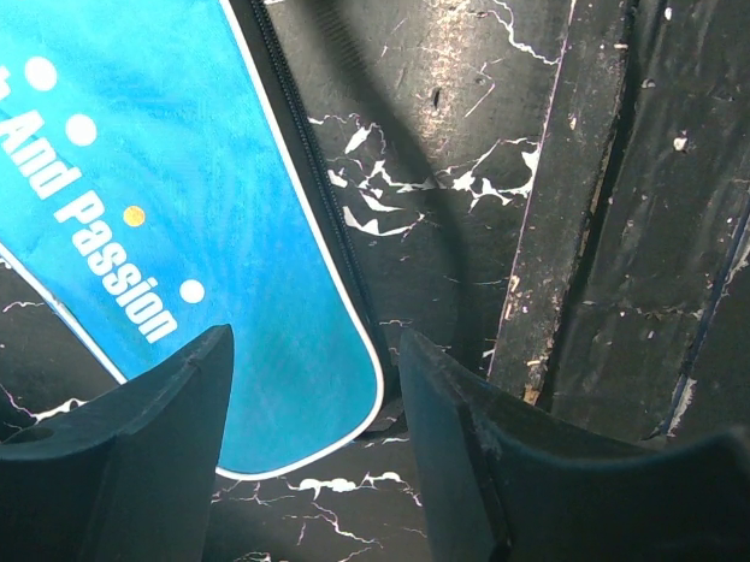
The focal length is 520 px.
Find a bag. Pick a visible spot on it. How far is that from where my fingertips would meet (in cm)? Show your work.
Where the fingertips would meet: pixel (313, 340), depth ≈ 14.9 cm
Bag: pixel (88, 110), depth ≈ 20.0 cm
Forward = object depth − fingertip depth = 20.0 − 14.9 = 5.1 cm
Right of the fingertips ≈ -8.7 cm
Down from the fingertips ≈ -8.2 cm
Total distance = √(forward² + right² + down²) = √(5.1² + (-8.7)² + (-8.2)²) = 13.0 cm
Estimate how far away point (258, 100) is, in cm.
20.0
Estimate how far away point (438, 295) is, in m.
0.24
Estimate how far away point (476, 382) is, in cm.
10.2
